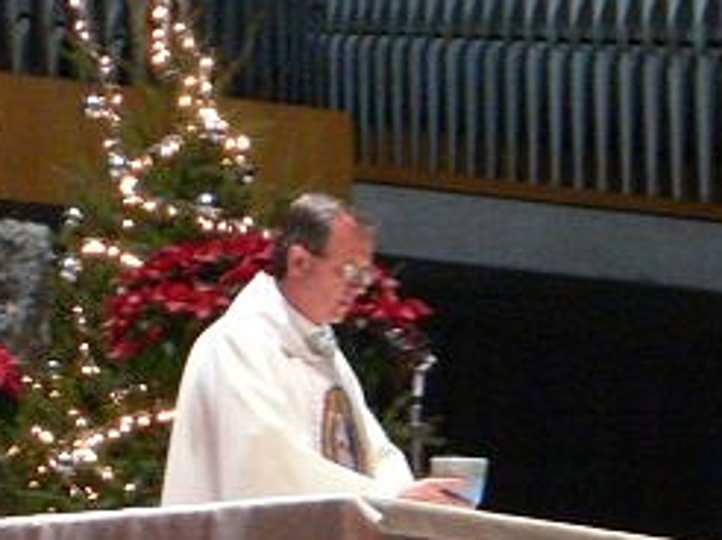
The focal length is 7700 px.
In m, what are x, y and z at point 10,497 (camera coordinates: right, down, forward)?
(-0.76, 0.49, 16.72)

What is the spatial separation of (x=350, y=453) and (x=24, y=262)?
11.8 feet

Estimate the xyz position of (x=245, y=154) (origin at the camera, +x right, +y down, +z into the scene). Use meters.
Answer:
(-0.27, -0.27, 18.15)

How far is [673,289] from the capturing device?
899 inches

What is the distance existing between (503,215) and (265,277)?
927 centimetres

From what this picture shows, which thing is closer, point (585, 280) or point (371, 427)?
point (371, 427)

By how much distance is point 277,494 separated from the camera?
12464 mm

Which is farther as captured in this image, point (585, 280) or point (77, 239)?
point (585, 280)

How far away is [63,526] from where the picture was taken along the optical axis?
417 inches

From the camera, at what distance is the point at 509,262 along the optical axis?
22357 mm

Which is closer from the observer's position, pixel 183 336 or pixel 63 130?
pixel 183 336

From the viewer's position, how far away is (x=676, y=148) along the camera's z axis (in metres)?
21.9

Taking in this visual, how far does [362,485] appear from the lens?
40.6ft

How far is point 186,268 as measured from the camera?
16.4m

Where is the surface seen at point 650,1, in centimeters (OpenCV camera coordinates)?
(83, -77, 2203)

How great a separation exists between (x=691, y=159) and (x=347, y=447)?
9143 millimetres

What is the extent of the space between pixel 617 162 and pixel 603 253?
275mm

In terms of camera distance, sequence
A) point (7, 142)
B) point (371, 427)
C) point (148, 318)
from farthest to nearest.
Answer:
point (7, 142) > point (148, 318) > point (371, 427)

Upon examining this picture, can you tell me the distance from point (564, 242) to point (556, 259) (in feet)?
0.21

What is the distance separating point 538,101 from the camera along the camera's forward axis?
879 inches

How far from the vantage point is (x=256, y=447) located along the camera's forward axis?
12580 millimetres

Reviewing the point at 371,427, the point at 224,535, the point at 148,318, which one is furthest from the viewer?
the point at 148,318

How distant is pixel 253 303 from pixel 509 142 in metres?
9.54
